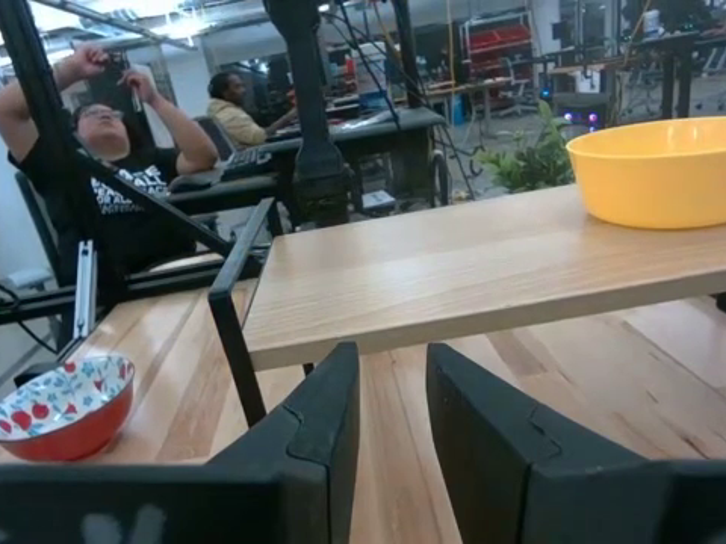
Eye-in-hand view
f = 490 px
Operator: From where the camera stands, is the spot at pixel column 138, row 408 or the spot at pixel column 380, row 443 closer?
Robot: The spot at pixel column 380, row 443 is nearer the lens.
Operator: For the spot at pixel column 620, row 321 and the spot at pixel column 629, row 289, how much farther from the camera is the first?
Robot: Approximately 243 millimetres.
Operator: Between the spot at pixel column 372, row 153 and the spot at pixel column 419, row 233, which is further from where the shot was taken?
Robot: The spot at pixel column 372, row 153 is the more distant one.
